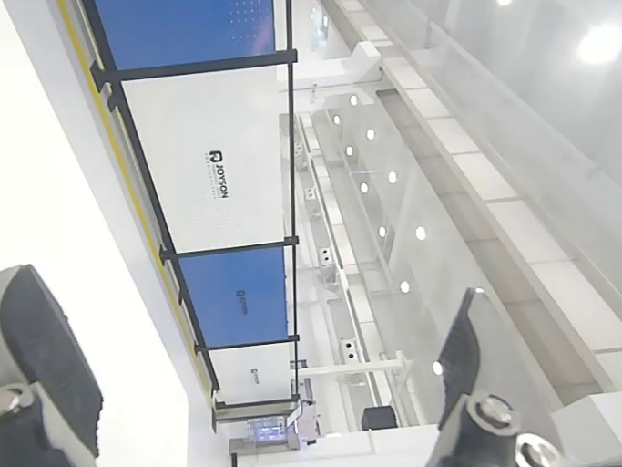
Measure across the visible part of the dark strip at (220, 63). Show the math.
Real size ≈ 103.5 cm
Opposite edges: (98, 76), (297, 56)
Size in pixels = √((297 − 98)² + (76 − 56)²) = 200 px
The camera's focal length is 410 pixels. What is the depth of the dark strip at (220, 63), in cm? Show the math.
Distance from the camera = focal length × real size / size in pixels = 410 × 103.5 / 200 = 212.2 cm
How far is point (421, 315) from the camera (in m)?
5.668
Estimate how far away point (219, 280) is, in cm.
321.0
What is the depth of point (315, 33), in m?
6.767
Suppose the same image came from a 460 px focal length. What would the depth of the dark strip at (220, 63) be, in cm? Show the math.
Distance from the camera = focal length × real size / size in pixels = 460 × 103.5 / 200 = 238.1 cm
